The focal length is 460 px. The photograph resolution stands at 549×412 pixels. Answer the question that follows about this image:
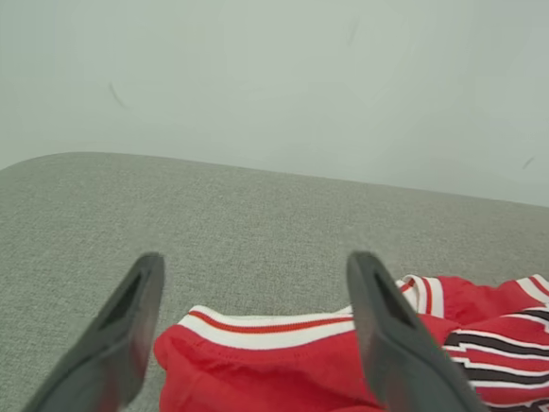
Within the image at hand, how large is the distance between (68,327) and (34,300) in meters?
0.035

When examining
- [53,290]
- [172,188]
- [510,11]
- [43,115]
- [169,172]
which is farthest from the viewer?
[43,115]

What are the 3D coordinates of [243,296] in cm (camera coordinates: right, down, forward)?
(-1.9, 5.3, 26.7)

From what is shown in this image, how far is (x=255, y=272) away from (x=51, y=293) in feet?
0.401

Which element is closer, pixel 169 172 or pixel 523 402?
pixel 523 402

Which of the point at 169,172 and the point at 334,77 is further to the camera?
the point at 334,77

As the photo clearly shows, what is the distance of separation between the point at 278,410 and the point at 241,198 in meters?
0.230

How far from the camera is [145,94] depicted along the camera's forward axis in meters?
0.615

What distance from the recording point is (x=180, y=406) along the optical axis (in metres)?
0.181

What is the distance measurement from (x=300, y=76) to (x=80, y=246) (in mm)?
382

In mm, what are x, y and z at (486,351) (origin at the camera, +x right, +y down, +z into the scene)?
(84, 58, 182)

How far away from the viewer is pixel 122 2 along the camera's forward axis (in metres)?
0.576

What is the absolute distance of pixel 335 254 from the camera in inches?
12.42

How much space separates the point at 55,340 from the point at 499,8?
1.877ft

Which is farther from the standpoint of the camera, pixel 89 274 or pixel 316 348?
pixel 89 274

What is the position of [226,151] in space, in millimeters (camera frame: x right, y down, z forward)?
(-67, -73, 634)

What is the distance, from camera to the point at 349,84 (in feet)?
1.950

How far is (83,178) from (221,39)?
27.0 cm

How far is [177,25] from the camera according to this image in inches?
22.91

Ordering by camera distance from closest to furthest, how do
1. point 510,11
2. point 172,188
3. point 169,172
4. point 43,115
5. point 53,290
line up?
point 53,290 < point 172,188 < point 169,172 < point 510,11 < point 43,115

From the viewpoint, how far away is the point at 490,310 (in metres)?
0.254

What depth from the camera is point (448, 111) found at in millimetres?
597

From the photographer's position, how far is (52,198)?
37.1 centimetres
